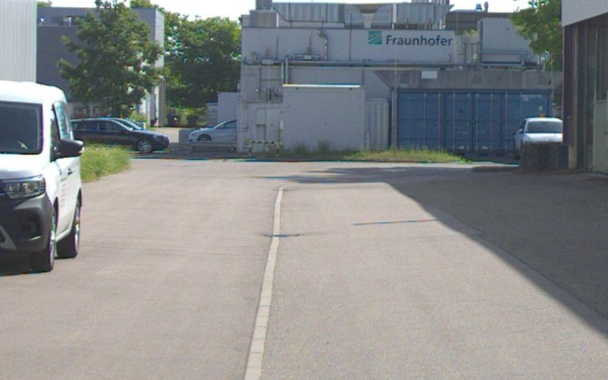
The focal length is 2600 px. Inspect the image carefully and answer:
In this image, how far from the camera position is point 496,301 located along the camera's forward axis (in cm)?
2142

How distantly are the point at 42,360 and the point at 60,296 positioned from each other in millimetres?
5050

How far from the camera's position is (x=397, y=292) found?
22674 mm

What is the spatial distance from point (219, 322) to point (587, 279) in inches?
205

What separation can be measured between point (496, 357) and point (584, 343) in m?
1.00

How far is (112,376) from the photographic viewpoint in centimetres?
1551

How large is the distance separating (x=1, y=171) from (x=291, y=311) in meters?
4.13

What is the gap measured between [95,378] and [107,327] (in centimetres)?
328

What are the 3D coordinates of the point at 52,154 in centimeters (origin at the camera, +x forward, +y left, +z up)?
(2446, 237, 33)

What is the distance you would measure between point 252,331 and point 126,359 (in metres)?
2.58

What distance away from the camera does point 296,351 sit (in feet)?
57.4

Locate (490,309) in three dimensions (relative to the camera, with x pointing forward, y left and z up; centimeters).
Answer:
(2053, -147, -93)

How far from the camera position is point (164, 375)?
15.6 m

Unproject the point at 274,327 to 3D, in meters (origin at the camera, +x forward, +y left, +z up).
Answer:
(19.35, 0.22, -1.01)

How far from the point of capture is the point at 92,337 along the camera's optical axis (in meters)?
17.9

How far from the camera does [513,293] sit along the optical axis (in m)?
22.2

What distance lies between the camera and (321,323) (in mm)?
19749

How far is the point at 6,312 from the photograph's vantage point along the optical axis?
64.4 ft
